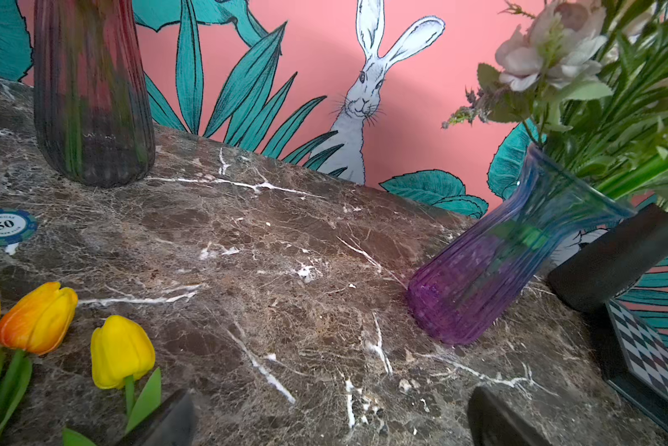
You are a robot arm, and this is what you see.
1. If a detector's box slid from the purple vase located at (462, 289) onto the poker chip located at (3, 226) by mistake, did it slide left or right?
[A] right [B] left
[B]
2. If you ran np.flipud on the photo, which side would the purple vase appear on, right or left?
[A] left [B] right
[B]
